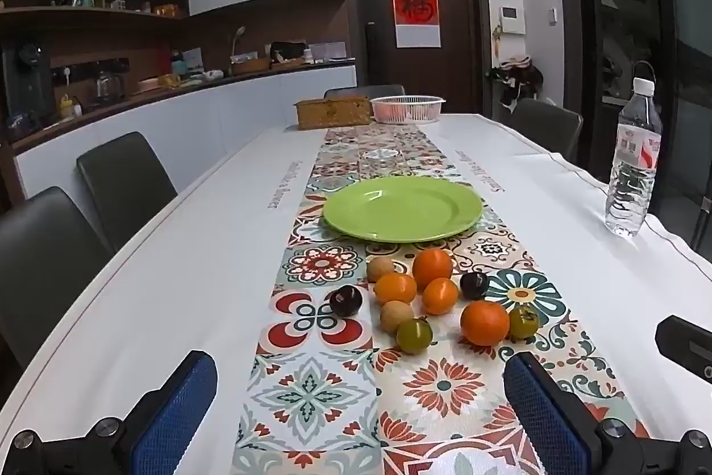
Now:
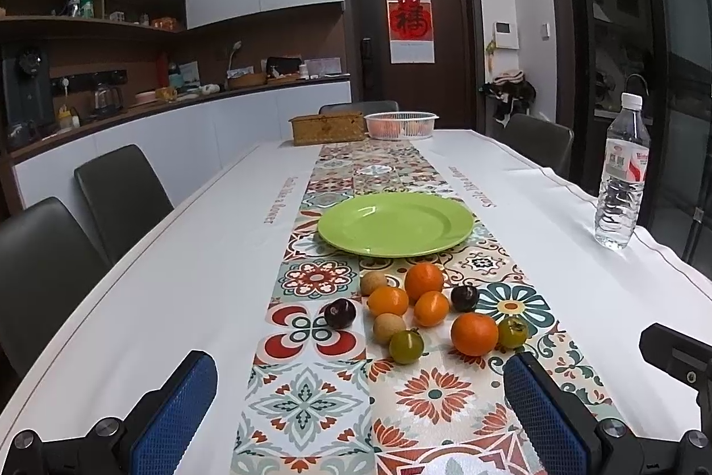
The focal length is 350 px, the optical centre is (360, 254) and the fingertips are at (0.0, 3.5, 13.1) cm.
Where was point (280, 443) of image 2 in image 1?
[284, 437]
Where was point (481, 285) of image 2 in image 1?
[490, 271]
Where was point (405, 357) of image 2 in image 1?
[413, 346]
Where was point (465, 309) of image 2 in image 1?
[475, 297]
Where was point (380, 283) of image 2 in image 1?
[387, 269]
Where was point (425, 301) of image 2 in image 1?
[434, 288]
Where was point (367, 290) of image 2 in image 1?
[374, 277]
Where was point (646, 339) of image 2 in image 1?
[663, 331]
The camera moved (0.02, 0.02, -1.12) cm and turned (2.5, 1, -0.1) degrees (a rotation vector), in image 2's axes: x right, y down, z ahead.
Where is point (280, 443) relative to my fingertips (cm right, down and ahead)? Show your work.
Same point in image 1: (284, 437)
Lens distortion: too large to triangulate
Estimated depth ≈ 21.3 cm
Right of the camera ≈ -5.5 cm
Down from the camera ≈ 13.1 cm
Offset = (right, down, depth) − fingertips = (-5.5, 13.1, 21.3) − (0.0, 3.5, 13.1) = (-5.5, 9.6, 8.2) cm
Between the fingers? no
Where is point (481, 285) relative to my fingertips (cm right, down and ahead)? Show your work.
Same point in image 1: (490, 271)
Lens distortion: small
Without the rotation = (490, 271) rotated by (-2.5, -1, 0.1) degrees = (483, 286)
Disparity in x = 483 − 481 = 2 px, too small to triangulate
Estimated depth ≈ 36.6 cm
Right of the camera ≈ 13.2 cm
Down from the camera ≈ 3.4 cm
Offset = (right, down, depth) − fingertips = (13.2, 3.4, 36.6) − (0.0, 3.5, 13.1) = (13.2, -0.1, 23.5) cm
Between the fingers? no
